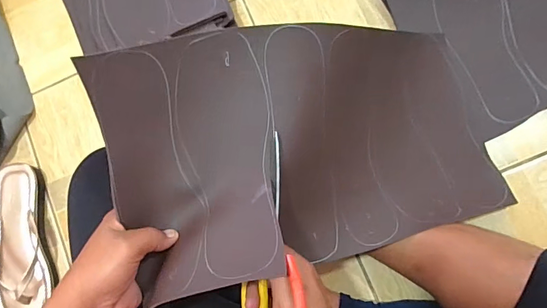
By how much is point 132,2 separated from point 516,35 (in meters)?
0.560

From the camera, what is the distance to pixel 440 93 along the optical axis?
1.819 ft

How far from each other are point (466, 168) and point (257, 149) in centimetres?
30.4

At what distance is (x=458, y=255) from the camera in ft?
1.417

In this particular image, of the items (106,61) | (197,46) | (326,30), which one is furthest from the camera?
(326,30)

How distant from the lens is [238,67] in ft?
1.288

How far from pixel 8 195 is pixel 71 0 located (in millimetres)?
328

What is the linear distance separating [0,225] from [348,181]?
520 millimetres

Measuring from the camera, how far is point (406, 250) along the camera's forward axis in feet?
1.526

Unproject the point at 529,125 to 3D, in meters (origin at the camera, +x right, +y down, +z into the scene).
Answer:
(0.351, -0.037, 0.555)

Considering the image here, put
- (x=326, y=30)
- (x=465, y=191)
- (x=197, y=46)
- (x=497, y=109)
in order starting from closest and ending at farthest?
(x=197, y=46), (x=326, y=30), (x=465, y=191), (x=497, y=109)

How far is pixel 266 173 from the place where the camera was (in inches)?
15.11

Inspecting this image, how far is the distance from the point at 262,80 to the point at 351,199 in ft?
0.581

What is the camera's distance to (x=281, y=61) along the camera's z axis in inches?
15.81

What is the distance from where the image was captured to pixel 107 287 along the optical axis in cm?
31.3

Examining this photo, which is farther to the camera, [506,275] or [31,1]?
[31,1]

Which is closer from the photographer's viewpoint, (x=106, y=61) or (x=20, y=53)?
(x=106, y=61)

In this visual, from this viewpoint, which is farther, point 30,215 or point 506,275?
point 30,215

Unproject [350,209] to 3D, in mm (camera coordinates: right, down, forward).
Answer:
(89, 66, 459)

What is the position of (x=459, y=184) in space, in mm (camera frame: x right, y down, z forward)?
(240, 41, 512)

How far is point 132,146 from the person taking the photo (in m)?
0.354

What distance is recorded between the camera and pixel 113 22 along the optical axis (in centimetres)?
59.0

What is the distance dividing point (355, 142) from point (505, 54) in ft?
0.934
